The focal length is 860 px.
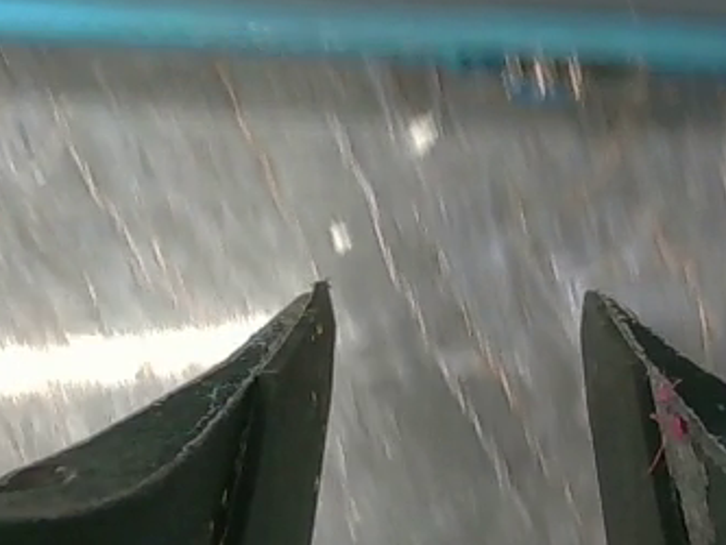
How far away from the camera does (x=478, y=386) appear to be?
19.0 centimetres

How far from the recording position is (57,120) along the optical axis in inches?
7.58

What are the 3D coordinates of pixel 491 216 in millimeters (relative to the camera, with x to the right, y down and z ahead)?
(28, -12, 185)

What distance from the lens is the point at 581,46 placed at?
13.9 cm

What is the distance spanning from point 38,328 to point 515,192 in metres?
0.11

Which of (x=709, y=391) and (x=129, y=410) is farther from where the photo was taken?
(x=129, y=410)

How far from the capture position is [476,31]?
0.14 metres

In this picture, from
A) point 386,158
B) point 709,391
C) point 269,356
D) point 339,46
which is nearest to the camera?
point 709,391

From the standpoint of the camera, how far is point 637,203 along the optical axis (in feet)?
0.60

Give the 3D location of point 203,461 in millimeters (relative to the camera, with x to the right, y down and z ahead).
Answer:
(-15, 18, 87)

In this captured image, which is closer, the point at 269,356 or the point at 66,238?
the point at 269,356

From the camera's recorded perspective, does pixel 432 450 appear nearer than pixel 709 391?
No

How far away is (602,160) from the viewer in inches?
7.14

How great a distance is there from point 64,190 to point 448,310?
88mm

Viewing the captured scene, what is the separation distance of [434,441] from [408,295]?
3.3 cm

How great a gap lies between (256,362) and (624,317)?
0.194 feet

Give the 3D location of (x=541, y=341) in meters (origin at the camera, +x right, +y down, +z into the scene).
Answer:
(0.040, 0.015, 0.188)

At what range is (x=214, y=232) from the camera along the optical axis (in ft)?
0.63

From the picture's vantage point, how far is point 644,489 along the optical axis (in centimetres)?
10.2

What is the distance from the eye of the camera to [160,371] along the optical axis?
197 millimetres

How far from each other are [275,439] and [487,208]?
0.09 m

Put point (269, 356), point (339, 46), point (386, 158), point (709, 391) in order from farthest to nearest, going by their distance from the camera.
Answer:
point (386, 158) > point (339, 46) > point (269, 356) > point (709, 391)

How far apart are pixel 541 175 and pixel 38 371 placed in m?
0.12
